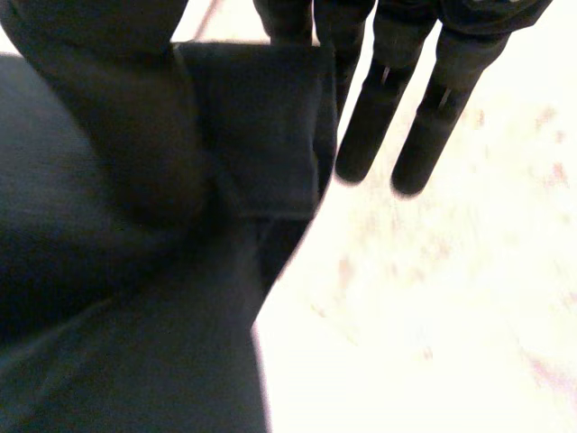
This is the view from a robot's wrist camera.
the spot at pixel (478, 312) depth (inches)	20.5
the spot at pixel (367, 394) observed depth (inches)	20.0
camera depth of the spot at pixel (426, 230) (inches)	22.3
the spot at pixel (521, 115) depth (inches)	20.4
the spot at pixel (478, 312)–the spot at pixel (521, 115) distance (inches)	11.7
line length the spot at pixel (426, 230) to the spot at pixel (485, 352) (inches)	7.6
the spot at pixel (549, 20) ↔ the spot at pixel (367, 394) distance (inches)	23.8
